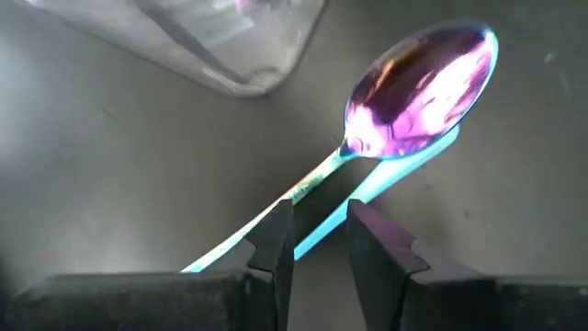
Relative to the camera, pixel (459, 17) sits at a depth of 146 mm.
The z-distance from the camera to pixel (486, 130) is 144 mm.
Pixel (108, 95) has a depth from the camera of 172 mm.
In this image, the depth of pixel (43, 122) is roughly 176 mm.
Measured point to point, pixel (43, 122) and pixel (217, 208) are 119 mm apart.
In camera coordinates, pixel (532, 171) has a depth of 140 mm.
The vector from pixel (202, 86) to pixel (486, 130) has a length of 148 mm.
